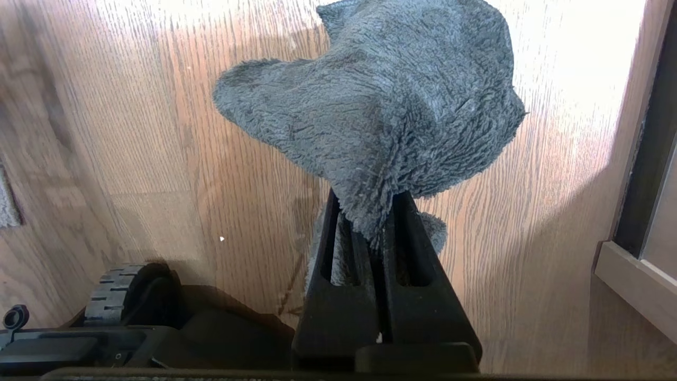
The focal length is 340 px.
(1) Say how far pixel <291, 287> is from pixel <529, 248>.
[a] 0.228 m
[b] 0.666 m
[c] 0.390 m
Solution: [c]
(2) Say how far pixel <657, 343> is from pixel <203, 182>.
[a] 3.574 m
[b] 7.444 m
[c] 1.715 m
[d] 0.824 m
Solution: [d]
(3) Say how far pixel <91, 23> is from pixel <639, 361>.
[a] 1.027 m
[b] 2.023 m
[c] 0.522 m
Solution: [a]
(4) Could you estimate how far pixel <639, 361> is from the camera?
[a] 0.366 m
[b] 0.622 m
[c] 1.797 m
[d] 1.057 m
Solution: [b]
(5) Camera distance of pixel <291, 287>?
[a] 0.276 m
[b] 0.572 m
[c] 1.184 m
Solution: [b]
(6) Which is the more faraway one, pixel <91, 23> or pixel <167, 315>?
[a] pixel <167, 315>
[b] pixel <91, 23>
Solution: [a]
(7) From where this photo was taken, how far away is pixel <203, 182>?
[a] 0.361 m
[b] 0.507 m
Solution: [b]
(8) Please verify whether the lens is less than 0.3 m from pixel <657, 343>.
[a] Yes
[b] No
Solution: [b]
